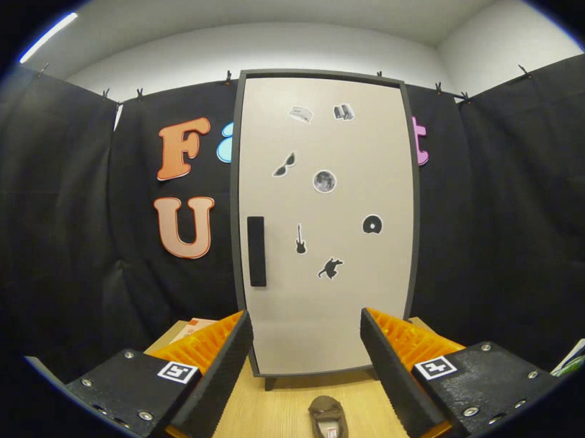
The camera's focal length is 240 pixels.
Input: Give the depth of pixel (321, 374) relative to the camera. I need it in cm. Leave out the unit.
Output: 46.0
Input: the depth at pixel (237, 165)? I need it in cm. Leave out the unit.
Output: 40.4
Input: closest to cam between pixel (282, 206) and pixel (436, 290)?
Output: pixel (282, 206)
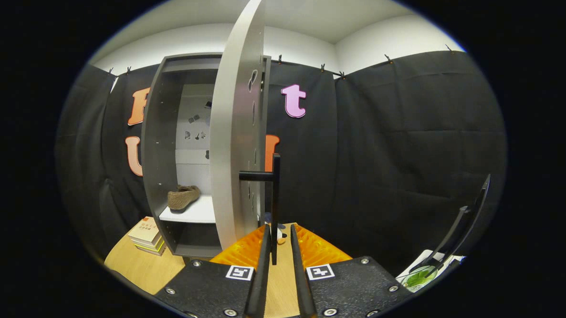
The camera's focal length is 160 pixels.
Input: Give the depth of pixel (377, 185) relative to the camera. I need it in cm. Leave out the unit.
Output: 81.7
Input: the depth at pixel (301, 133)? I need it in cm. Leave out the unit.
Output: 97.8
Input: closest to cam between pixel (299, 66) and pixel (380, 259)?
Output: pixel (380, 259)
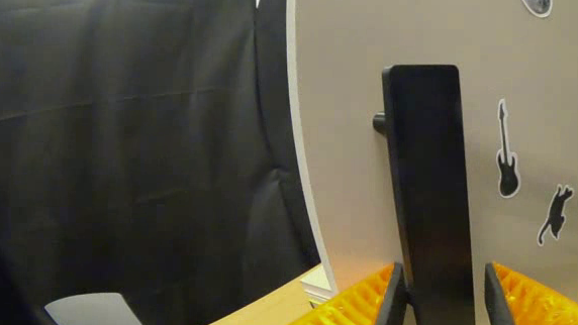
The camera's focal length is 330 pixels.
Input: Give the depth of pixel (201, 285) relative to the camera. I need it in cm. Leave out the unit.
Output: 117.1
Input: the depth at pixel (310, 187)? I need it in cm. Leave out the unit.
Output: 13.6
Input: closest to cam between pixel (249, 4) and pixel (303, 60)?
Output: pixel (303, 60)
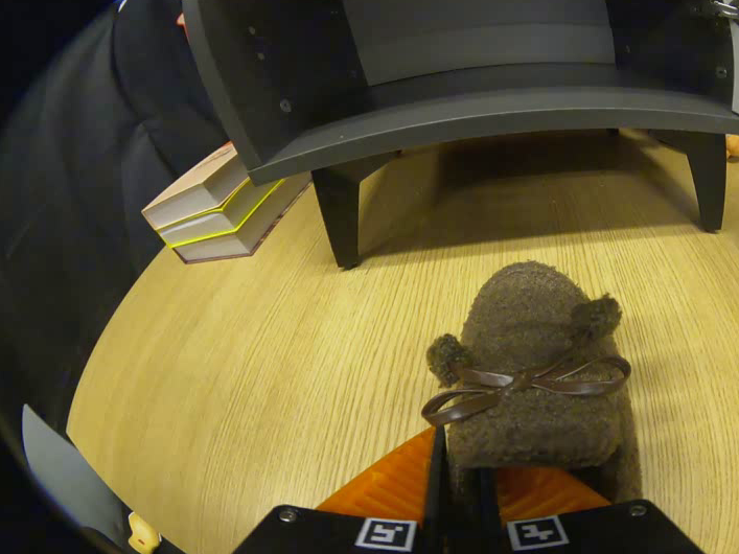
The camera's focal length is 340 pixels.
Input: Give the depth of pixel (298, 167) relative to the camera. I need it in cm. Leave out the unit.
Output: 20.7
Input: the depth at pixel (693, 434)? I need it in cm. Leave out the unit.
Output: 8.8
Input: closest to cam between pixel (399, 454) and pixel (629, 87)?
Output: pixel (399, 454)
